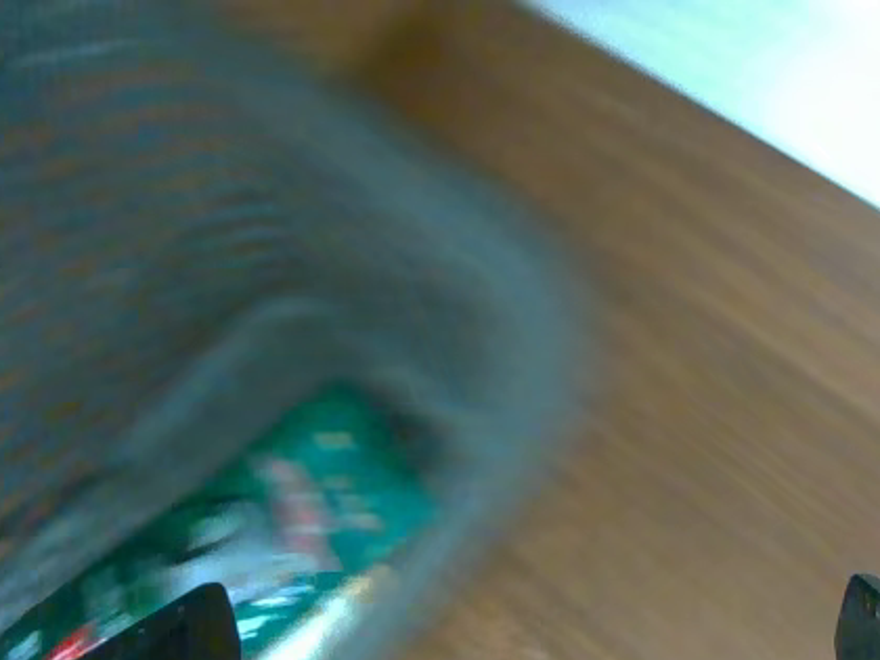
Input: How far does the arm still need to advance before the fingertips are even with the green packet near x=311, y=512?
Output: That'd be 281 mm.
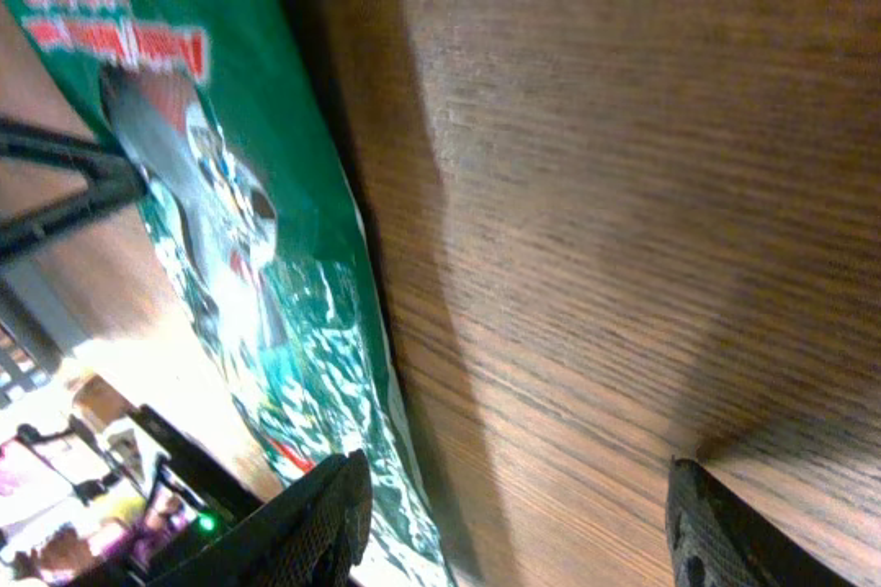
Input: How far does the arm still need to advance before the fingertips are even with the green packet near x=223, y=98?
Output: That'd be 37 mm.
